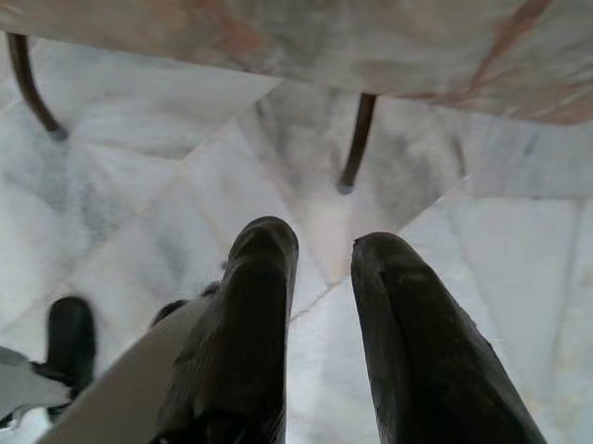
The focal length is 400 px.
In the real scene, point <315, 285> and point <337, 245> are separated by 7.5 cm, point to point.
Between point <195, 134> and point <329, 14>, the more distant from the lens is point <195, 134>.
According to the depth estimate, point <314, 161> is 66.2 cm from the camera.
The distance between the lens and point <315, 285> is 65.5 cm.
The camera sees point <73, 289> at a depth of 64.0 cm.
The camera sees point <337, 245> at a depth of 65.8 cm.
